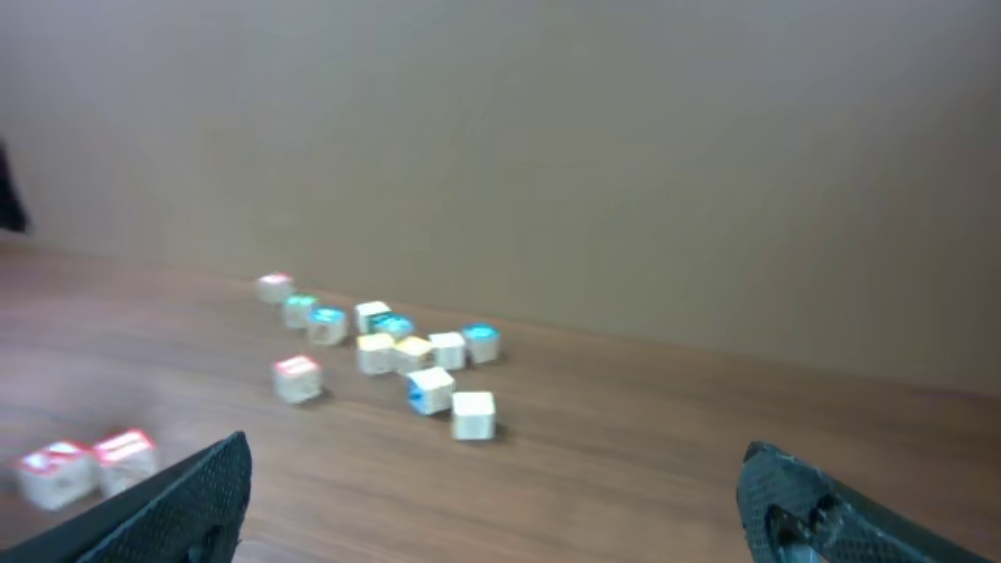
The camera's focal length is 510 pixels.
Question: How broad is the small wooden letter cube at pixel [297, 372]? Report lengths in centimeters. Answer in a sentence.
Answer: The small wooden letter cube at pixel [297, 372] measures 4.4 centimeters across.

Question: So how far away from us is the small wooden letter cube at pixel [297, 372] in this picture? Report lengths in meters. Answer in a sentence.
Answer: The small wooden letter cube at pixel [297, 372] lies at roughly 0.455 meters from the camera.

